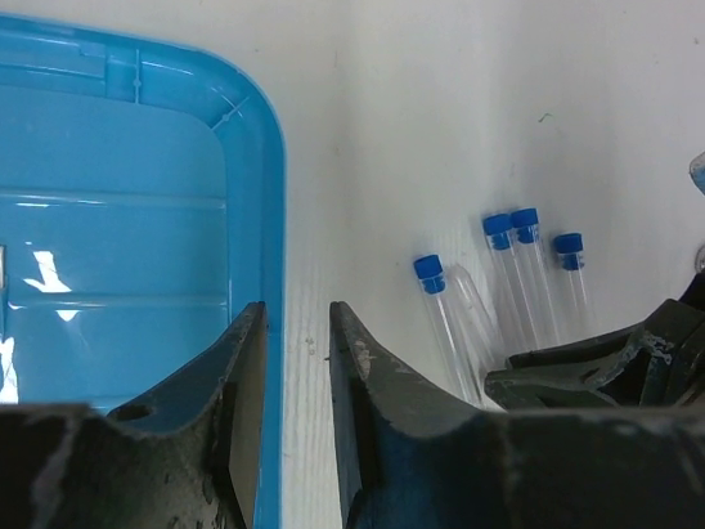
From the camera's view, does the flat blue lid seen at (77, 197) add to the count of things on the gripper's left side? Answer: yes
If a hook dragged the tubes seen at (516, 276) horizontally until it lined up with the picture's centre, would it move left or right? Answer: left
